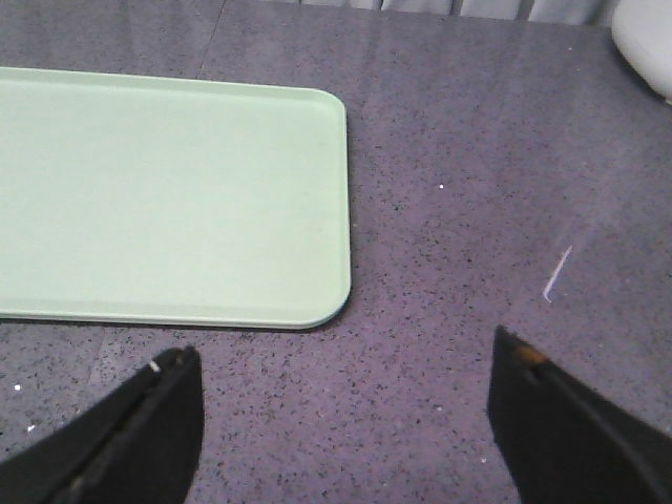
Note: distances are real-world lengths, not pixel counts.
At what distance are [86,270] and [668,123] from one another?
0.541 metres

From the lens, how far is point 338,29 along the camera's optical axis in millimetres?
601

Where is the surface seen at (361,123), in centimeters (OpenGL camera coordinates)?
(2.7, 10.8, -47.8)

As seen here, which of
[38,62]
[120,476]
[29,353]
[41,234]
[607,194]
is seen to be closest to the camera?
[120,476]

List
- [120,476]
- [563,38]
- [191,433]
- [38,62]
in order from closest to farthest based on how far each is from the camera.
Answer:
1. [120,476]
2. [191,433]
3. [38,62]
4. [563,38]

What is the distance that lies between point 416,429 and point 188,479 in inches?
7.87

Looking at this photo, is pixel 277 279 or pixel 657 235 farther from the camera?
pixel 657 235

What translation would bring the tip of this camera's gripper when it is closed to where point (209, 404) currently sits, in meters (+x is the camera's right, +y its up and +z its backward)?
(-0.070, -0.058, -0.168)

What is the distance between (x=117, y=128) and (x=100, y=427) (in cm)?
40.3

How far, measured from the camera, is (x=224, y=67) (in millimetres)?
523

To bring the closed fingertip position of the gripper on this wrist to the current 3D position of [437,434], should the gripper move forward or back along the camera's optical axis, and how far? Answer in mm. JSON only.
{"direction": "forward", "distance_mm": 166}

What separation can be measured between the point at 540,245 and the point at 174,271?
0.263 m

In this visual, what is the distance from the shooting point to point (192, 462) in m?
0.110

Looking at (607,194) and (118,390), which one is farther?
(607,194)

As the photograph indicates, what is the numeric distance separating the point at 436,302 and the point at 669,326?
15.5 centimetres

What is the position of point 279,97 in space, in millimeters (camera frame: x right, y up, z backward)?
(-50, 134, -486)

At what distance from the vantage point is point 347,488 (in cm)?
26.1

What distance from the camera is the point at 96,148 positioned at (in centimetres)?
41.6

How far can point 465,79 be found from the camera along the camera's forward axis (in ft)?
1.794

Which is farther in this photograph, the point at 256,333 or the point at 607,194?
the point at 607,194

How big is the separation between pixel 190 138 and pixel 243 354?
21.2 centimetres

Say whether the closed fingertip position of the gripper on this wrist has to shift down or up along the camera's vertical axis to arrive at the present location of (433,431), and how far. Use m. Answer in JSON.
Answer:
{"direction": "down", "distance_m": 0.072}

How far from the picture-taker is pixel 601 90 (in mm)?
551

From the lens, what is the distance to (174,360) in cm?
10.4

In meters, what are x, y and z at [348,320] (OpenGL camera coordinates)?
(0.010, -0.051, -0.328)

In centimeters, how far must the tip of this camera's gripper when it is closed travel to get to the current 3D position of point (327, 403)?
18.3

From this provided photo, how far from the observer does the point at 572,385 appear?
0.090 meters
